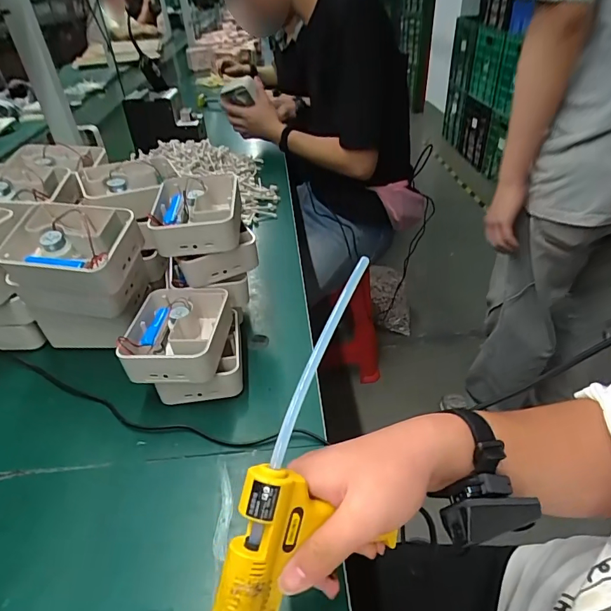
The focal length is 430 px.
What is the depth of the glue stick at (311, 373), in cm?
30.0
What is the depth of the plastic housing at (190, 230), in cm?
53.7
